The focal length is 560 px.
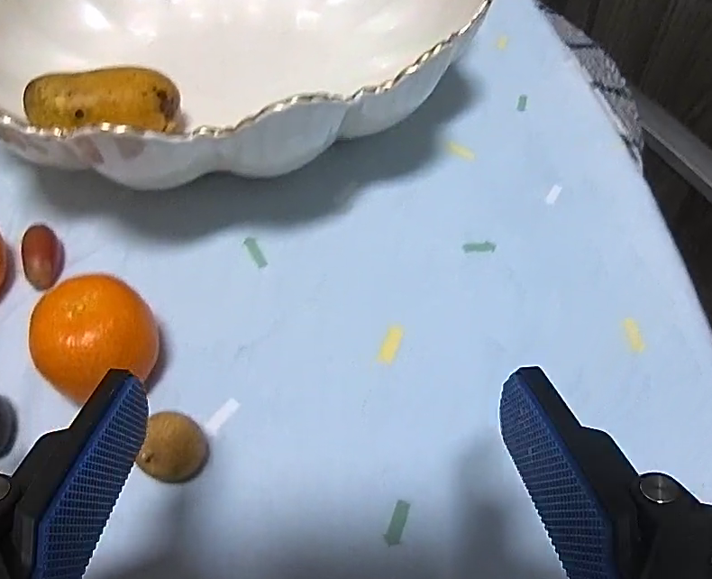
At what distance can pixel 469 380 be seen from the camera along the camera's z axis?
187 millimetres

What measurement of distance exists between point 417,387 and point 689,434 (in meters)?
0.10

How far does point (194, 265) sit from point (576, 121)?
0.673ft

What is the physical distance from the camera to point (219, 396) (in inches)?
7.12

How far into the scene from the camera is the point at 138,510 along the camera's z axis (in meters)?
0.15

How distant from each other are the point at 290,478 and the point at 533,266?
123 millimetres

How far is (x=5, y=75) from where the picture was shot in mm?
230

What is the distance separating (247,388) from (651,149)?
37.4 centimetres

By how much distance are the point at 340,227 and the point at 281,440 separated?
3.65 inches

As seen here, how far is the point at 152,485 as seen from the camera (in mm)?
160

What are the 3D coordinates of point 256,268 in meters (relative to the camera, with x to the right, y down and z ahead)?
(-0.039, -0.008, 0.213)

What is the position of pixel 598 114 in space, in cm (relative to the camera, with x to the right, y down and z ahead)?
(13.2, -9.0, 26.8)

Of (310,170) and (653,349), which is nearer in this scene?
(653,349)

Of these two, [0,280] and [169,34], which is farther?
[169,34]

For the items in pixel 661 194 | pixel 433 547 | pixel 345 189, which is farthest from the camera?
pixel 661 194

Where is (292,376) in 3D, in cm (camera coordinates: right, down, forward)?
(-2.1, 3.0, 18.6)

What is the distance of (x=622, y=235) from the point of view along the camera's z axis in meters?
0.22

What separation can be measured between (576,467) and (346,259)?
5.70 inches

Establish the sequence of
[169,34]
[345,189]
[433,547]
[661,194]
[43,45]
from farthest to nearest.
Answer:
[661,194], [169,34], [43,45], [345,189], [433,547]

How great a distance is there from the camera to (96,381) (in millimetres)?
157

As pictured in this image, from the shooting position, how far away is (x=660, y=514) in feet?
0.23

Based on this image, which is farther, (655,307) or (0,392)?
(655,307)

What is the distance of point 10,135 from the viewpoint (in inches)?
6.92
